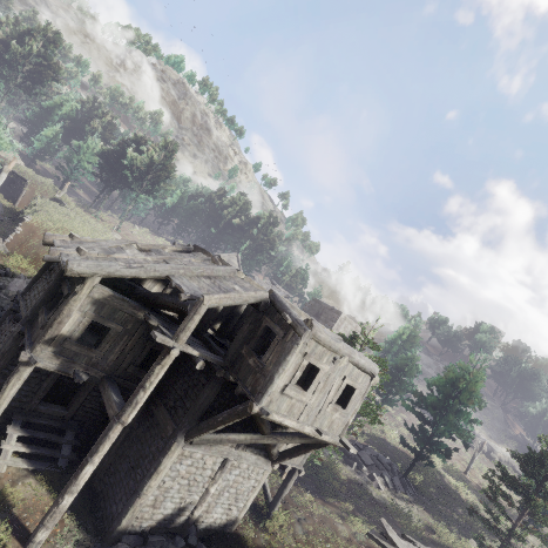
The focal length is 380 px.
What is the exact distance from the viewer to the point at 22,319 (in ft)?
43.6

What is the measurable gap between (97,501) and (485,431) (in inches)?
2954

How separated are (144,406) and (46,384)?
12.7 feet

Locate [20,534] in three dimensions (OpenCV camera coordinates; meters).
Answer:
(-7.75, 7.98, 10.88)

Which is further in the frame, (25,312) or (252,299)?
(25,312)

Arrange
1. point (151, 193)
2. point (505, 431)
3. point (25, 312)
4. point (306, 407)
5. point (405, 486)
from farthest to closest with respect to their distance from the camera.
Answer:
point (505, 431) > point (151, 193) > point (405, 486) > point (25, 312) > point (306, 407)

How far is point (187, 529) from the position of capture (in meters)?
13.5

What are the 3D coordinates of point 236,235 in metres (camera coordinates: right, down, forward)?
(-6.88, -6.78, 68.47)

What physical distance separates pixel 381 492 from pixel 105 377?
21.2 m

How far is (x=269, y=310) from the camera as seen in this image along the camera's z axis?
12.9 m

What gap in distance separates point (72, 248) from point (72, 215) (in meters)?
21.0

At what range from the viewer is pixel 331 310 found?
35294 mm

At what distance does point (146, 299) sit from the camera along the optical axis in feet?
45.3

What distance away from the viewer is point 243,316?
70.0 feet

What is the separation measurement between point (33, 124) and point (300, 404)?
6694 cm

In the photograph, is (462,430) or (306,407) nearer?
(306,407)

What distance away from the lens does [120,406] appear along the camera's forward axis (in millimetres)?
11635

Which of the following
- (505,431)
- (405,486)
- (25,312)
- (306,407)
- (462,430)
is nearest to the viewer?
(306,407)

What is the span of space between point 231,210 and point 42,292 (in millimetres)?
55051

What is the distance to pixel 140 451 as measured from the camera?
43.5 ft

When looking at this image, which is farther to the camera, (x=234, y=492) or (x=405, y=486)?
(x=405, y=486)

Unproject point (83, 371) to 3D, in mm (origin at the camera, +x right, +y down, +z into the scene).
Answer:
(-6567, 3396, 12649)

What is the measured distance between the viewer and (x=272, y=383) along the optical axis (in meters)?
11.2
